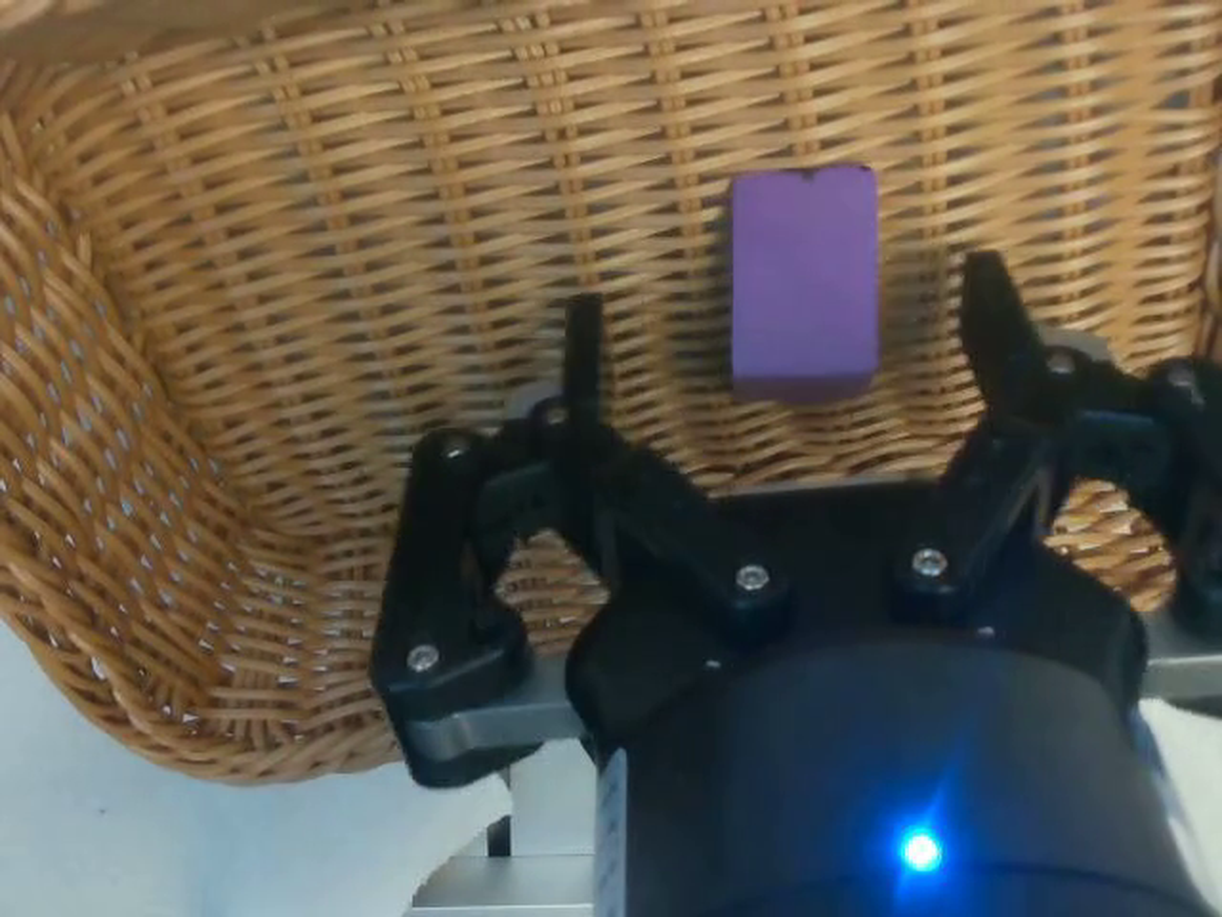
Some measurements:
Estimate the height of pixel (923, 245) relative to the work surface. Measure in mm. 15
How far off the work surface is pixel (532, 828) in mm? 0
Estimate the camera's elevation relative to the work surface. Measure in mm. 246
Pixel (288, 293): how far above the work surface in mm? 16
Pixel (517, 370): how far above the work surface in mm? 16
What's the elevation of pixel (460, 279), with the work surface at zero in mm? 16
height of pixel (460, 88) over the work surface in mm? 16
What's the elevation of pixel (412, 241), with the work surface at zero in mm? 16
